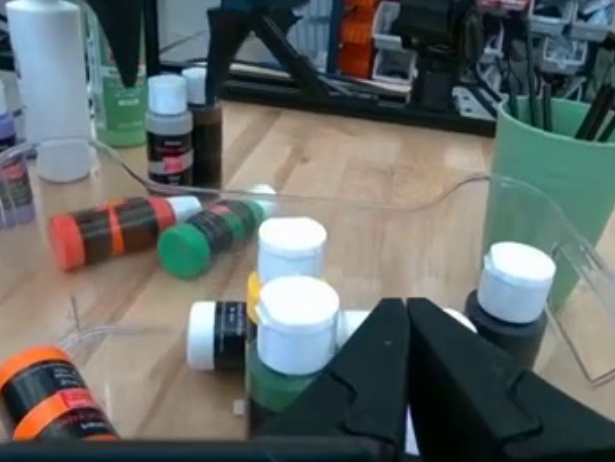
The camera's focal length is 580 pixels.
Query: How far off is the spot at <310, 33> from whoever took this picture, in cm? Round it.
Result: It's 260 centimetres away.
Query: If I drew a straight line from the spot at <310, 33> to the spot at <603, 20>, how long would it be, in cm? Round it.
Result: approx 123 centimetres
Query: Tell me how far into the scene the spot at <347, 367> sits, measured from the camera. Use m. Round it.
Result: Close to 0.08 metres.
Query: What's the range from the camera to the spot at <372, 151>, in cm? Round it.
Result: The spot at <372, 151> sits about 61 centimetres away.
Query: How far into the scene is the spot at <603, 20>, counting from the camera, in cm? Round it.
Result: It's roughly 190 centimetres from the lens.
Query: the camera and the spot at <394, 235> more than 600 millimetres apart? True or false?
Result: False.
